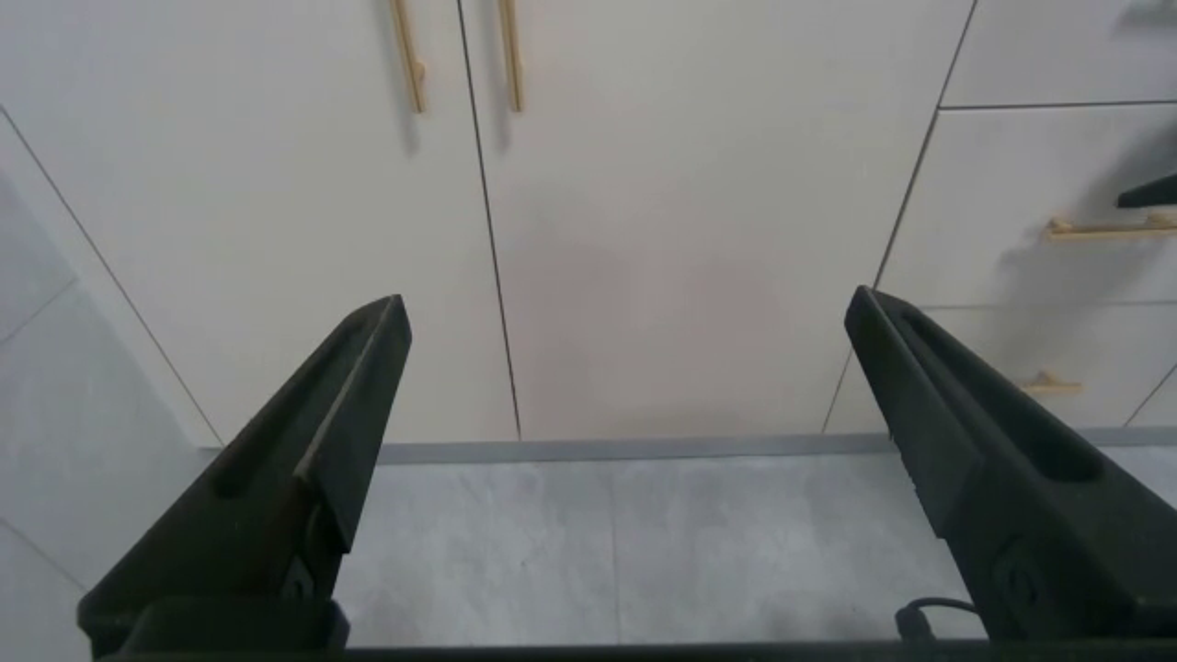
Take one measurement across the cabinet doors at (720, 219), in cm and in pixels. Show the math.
Actual size ≈ 38.4 cm
Edge pixels: (493, 219), (892, 219)
Size in pixels = 892 − 493 = 399 px
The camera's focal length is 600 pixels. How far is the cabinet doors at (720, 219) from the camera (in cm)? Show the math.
Depth = focal length × actual size / size in pixels = 600 × 38.4 / 399 = 57.7 cm
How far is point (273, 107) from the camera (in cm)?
49.1
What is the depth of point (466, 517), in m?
0.804
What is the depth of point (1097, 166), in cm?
54.6
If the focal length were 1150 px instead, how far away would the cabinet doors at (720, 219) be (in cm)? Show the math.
Depth = focal length × actual size / size in pixels = 1150 × 38.4 / 399 = 110.7 cm
